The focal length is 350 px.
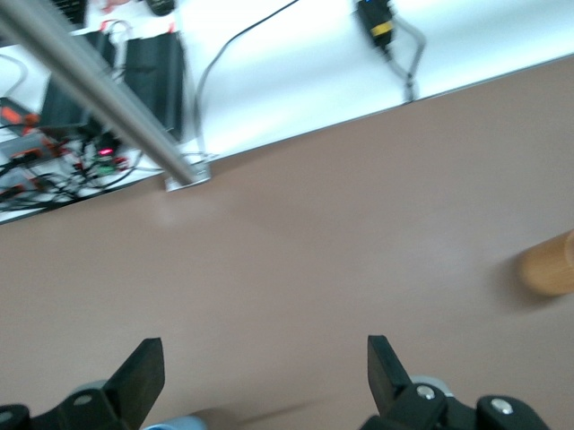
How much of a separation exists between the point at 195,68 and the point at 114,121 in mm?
378

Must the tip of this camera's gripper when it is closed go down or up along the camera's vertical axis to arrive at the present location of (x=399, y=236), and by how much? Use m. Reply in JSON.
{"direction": "up", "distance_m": 0.027}

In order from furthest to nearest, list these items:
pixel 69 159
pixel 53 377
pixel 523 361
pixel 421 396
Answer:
pixel 69 159 > pixel 53 377 > pixel 523 361 > pixel 421 396

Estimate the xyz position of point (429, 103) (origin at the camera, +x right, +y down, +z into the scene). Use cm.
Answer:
(26.0, -21.1, 64.3)

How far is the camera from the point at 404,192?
1.973 feet

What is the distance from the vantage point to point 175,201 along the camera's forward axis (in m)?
0.660

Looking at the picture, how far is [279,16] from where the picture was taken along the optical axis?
0.759 m

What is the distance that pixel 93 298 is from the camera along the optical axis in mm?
627

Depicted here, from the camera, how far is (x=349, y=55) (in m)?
0.702

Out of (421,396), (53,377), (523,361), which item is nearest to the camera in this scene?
(421,396)

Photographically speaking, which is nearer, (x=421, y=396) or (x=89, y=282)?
(x=421, y=396)

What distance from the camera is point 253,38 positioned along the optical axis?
0.751 metres

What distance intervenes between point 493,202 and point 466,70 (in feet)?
0.874

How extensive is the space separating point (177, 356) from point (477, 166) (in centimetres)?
60.4

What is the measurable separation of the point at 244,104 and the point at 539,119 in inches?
21.39

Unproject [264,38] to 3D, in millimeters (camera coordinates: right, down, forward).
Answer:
(-55, -387, 748)

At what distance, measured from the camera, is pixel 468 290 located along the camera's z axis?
1.775 ft

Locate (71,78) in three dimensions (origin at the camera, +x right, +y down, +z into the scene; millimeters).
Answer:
(-228, -145, 359)

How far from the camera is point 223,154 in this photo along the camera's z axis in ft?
2.231

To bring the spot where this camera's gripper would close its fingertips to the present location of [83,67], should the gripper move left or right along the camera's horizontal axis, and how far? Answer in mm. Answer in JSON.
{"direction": "left", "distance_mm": 203}

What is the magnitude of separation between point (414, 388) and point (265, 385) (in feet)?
1.615

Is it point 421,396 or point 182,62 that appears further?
point 182,62

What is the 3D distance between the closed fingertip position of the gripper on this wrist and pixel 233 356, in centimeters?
44.1

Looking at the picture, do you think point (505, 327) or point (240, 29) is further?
point (240, 29)

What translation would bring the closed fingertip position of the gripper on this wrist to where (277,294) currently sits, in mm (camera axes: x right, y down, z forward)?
(-9, 71, 419)

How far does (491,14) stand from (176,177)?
0.689m

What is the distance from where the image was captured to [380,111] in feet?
2.153
